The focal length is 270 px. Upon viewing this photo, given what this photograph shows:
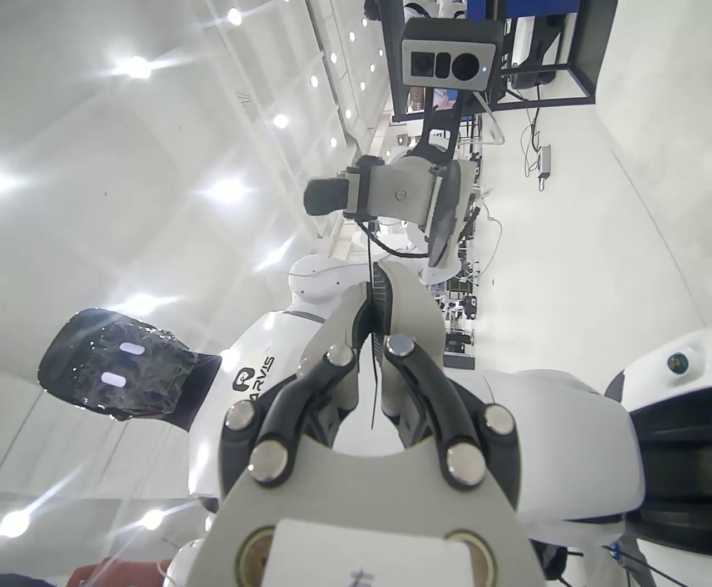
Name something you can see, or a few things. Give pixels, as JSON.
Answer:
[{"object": "zip tie", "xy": [370, 261]}]

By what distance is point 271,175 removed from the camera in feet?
15.001

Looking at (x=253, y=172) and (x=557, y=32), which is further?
(x=253, y=172)

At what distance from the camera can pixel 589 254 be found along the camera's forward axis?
5.384 feet

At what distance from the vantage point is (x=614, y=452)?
299 millimetres

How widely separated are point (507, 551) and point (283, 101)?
18.737ft

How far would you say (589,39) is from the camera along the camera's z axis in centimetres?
84.8

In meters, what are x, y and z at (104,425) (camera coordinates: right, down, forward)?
(-3.167, 1.789, 2.968)

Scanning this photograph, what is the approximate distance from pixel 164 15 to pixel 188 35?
328 mm

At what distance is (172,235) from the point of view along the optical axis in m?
3.414

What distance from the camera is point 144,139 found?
2961 millimetres

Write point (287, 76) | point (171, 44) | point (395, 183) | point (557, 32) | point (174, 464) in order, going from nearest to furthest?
1. point (395, 183)
2. point (557, 32)
3. point (171, 44)
4. point (174, 464)
5. point (287, 76)

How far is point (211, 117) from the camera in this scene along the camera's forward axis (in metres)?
3.573

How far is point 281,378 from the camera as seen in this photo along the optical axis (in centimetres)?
36.2

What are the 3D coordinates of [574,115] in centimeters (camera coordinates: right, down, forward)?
(156.3, -120.6, 183.0)

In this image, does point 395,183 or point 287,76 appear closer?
point 395,183

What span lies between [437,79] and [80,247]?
3.924 m

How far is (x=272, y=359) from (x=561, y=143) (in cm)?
268.1
